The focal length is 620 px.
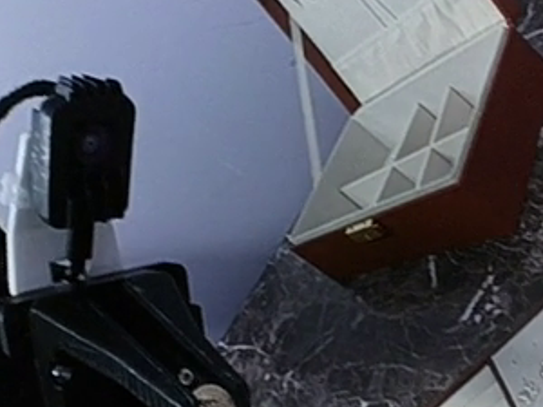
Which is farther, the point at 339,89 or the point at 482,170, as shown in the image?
the point at 339,89

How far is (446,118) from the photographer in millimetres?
527

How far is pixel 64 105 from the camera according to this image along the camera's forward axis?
0.684 ft

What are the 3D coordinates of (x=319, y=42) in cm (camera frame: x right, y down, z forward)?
(4.9, -17.1, 64.3)

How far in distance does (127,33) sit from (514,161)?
56.2 centimetres

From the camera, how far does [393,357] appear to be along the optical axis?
43.6cm

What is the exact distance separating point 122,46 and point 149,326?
649mm

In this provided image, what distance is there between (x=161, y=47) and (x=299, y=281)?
1.219 feet

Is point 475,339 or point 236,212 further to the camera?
point 236,212

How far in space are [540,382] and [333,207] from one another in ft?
1.143

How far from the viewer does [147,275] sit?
24.3 centimetres

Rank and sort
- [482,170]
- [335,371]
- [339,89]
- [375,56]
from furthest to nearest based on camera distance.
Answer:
[339,89] → [375,56] → [335,371] → [482,170]

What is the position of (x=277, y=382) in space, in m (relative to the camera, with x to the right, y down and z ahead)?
(0.004, 0.167, 0.565)

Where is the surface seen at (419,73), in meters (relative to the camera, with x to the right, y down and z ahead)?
(0.140, -0.126, 0.576)

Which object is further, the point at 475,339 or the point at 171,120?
the point at 171,120

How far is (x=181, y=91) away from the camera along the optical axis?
82.0 cm

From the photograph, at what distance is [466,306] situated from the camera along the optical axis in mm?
401

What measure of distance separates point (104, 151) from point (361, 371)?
30.5 cm

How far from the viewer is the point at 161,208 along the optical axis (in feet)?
2.641

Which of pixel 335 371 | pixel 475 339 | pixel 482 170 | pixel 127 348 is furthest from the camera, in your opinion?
pixel 335 371

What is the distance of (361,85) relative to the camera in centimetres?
64.3

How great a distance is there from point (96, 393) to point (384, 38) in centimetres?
47.2

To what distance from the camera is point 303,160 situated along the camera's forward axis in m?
0.872
